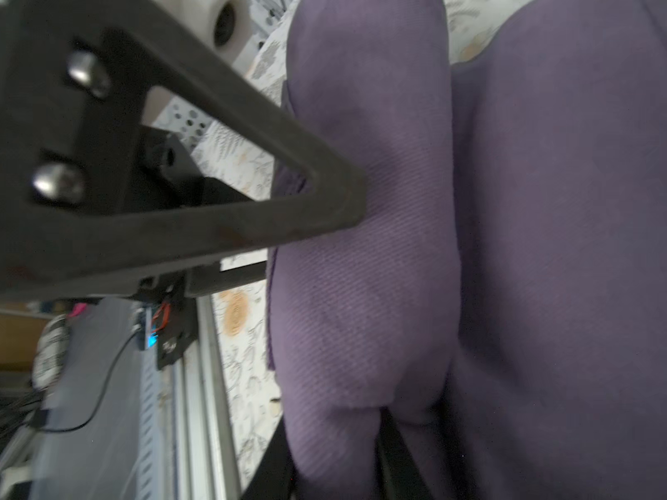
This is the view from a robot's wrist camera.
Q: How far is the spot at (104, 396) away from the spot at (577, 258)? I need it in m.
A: Roughly 0.553 meters in a straight line.
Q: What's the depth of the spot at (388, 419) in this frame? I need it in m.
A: It's roughly 0.079 meters from the lens.
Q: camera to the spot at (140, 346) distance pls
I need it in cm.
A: Roughly 37.3 centimeters from the viewpoint.
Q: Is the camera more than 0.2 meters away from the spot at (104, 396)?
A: yes
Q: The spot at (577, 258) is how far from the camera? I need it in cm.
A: It's 9.2 centimeters away.
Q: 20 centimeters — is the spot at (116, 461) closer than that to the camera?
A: no
